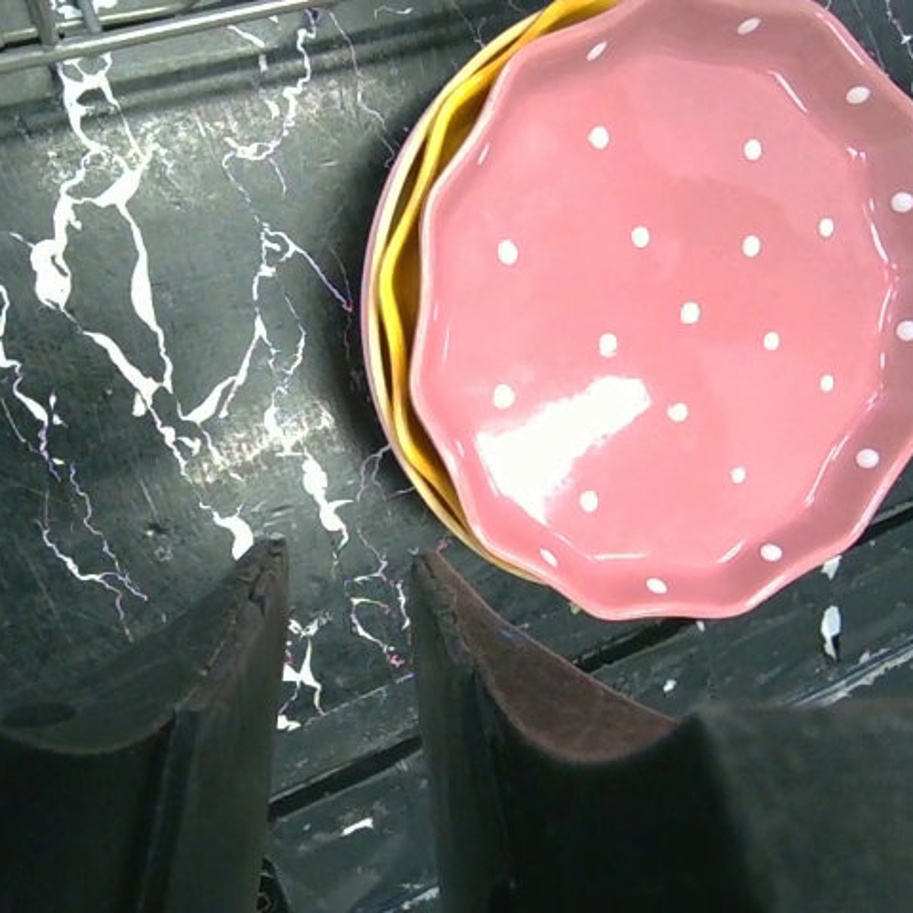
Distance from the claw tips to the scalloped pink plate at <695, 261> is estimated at 7.2 in.
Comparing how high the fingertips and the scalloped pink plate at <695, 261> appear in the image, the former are lower.
